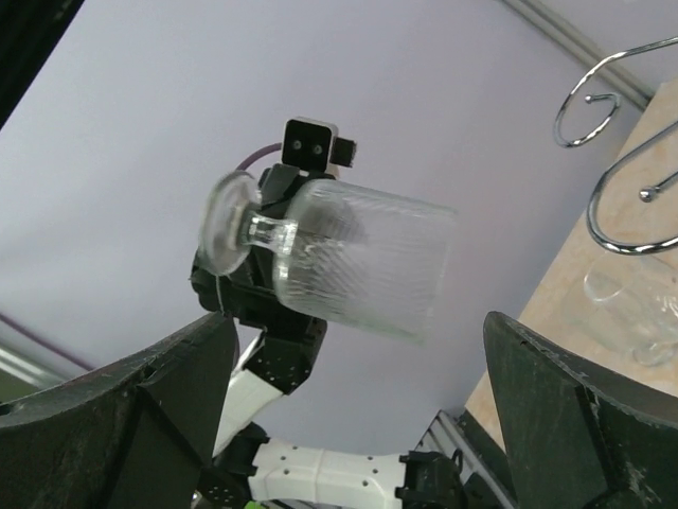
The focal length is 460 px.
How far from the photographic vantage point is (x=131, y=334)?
2.706 feet

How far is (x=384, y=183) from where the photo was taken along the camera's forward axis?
841 millimetres

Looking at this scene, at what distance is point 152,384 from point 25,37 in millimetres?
2693

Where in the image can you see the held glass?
[363, 270]

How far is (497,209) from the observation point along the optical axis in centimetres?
86.4

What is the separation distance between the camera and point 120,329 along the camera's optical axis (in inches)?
32.38

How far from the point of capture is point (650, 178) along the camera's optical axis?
0.691m

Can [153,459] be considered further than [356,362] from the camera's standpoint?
No

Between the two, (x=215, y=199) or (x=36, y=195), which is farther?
(x=36, y=195)

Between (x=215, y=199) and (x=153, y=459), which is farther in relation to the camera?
(x=215, y=199)

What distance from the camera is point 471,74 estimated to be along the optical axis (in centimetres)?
83.8

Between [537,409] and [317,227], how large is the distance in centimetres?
14.1

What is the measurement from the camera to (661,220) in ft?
2.030

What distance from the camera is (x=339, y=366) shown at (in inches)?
33.94

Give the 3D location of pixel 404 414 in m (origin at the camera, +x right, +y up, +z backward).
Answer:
(0.128, -0.310, -0.883)

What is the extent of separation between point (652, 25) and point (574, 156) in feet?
0.804

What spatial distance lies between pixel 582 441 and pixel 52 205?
2.936 ft

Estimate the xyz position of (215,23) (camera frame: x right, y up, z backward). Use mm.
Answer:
(-208, 392, -791)
